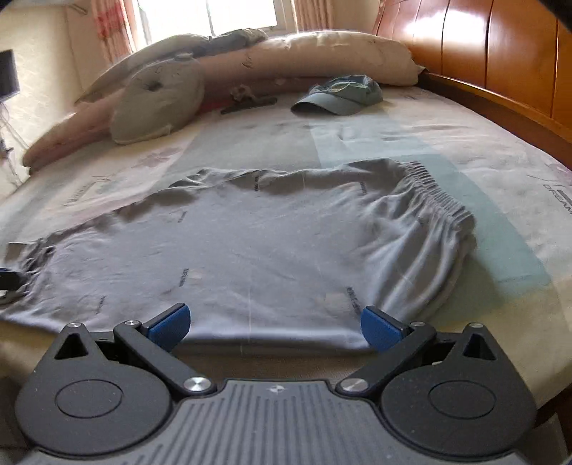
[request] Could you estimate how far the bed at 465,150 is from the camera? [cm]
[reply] 30.7 centimeters
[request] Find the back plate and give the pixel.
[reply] No back plate visible
